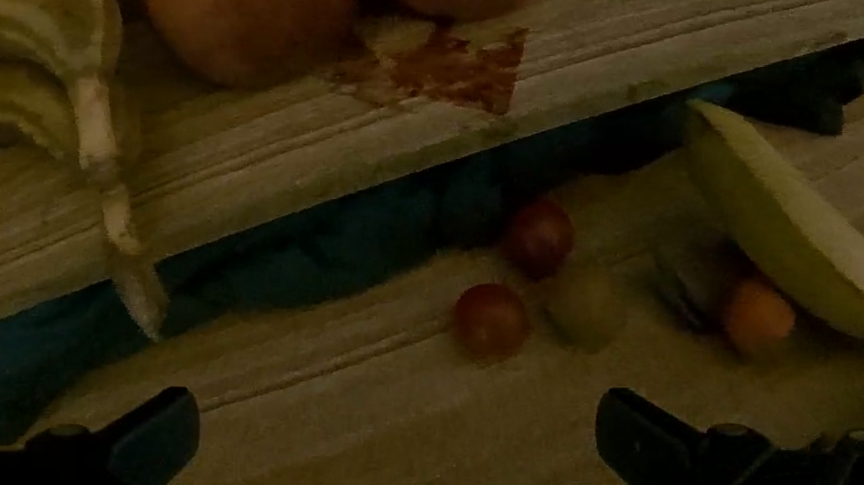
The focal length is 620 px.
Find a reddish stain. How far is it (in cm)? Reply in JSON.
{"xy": [442, 65], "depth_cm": 19.4}
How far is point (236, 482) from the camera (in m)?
0.199
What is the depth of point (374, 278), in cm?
22.7
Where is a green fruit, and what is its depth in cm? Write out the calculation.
Pixel: (585, 303)
Edges: (554, 326), (615, 286)
Size in pixels = √((615 − 554)² + (326 − 286)²) = 73 px
Actual size ≈ 2.5 cm
Depth = focal length × actual size ÷ size in pixels = 620 × 2.5 ÷ 73 = 21.2 cm
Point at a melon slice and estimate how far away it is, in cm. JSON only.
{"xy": [794, 215], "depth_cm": 17.0}
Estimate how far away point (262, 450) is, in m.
0.205
